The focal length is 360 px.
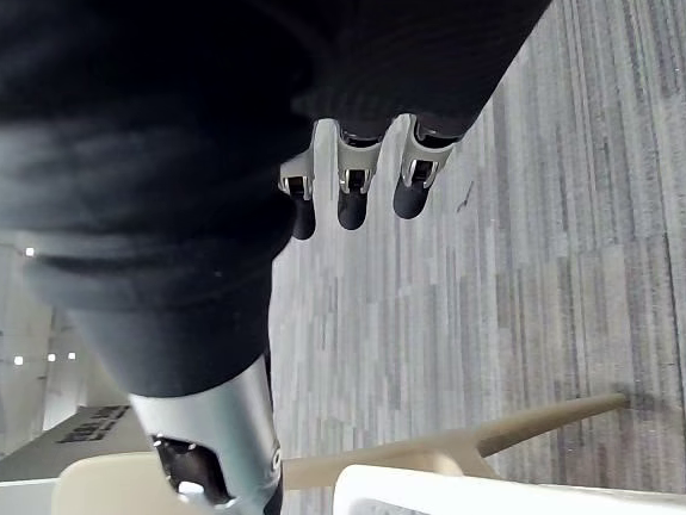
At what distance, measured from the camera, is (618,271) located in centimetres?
58.3

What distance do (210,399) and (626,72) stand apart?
0.80 m

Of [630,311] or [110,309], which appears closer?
[110,309]

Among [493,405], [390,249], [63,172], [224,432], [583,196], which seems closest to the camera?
[63,172]

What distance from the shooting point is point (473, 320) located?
86.3cm

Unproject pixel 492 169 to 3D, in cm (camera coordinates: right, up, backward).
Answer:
(35.1, 20.6, -85.8)

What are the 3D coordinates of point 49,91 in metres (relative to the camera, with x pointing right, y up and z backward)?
(-0.029, 0.016, -0.035)

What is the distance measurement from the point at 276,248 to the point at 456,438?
35.7cm

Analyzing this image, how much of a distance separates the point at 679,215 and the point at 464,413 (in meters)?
0.58

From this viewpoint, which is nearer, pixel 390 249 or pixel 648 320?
pixel 648 320

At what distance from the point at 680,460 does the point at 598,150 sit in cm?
49.0

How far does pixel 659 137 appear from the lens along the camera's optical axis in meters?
0.55

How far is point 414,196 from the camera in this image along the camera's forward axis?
172mm

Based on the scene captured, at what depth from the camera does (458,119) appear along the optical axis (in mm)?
85

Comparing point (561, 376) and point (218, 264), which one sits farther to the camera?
point (561, 376)

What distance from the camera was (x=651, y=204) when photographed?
1.805ft

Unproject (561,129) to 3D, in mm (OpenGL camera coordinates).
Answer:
(418, 245, -702)

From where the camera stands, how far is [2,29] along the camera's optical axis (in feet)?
0.10

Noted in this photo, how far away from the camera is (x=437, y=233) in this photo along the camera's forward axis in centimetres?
102.9

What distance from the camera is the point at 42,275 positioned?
0.05m

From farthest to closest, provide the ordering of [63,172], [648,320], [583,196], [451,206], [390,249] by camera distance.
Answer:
1. [390,249]
2. [451,206]
3. [583,196]
4. [648,320]
5. [63,172]

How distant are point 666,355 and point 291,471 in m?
0.55

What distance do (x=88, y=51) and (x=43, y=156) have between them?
0.043 ft
